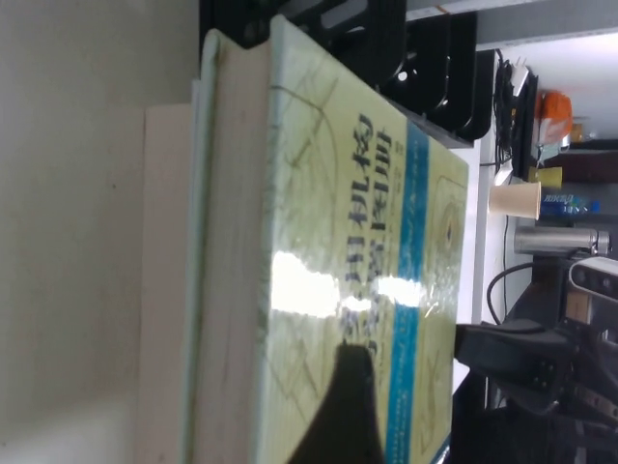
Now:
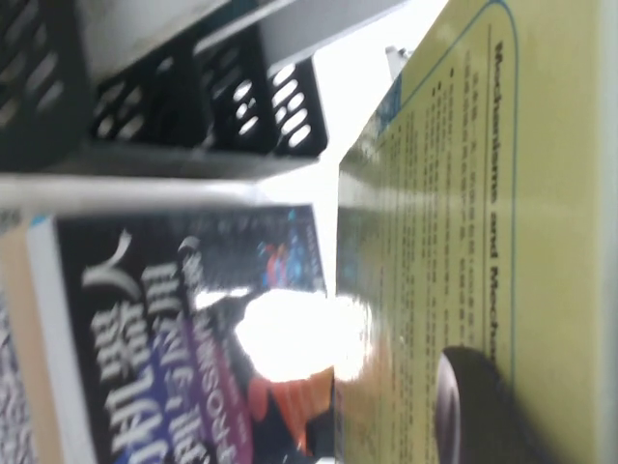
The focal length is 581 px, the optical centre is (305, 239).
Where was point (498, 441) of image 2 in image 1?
on the gripper
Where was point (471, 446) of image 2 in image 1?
on the gripper
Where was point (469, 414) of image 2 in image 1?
on the gripper
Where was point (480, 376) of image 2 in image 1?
on the gripper
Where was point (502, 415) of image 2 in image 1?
on the gripper
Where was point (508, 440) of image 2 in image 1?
on the gripper
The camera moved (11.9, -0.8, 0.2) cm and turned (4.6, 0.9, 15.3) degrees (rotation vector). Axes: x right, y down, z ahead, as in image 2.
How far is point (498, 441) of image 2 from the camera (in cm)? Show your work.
Match in image 1: it moves with the camera, so can't triangulate
Depth: about 7.5 cm
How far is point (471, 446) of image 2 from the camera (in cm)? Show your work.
Match in image 1: it moves with the camera, so can't triangulate
Depth: about 7.4 cm
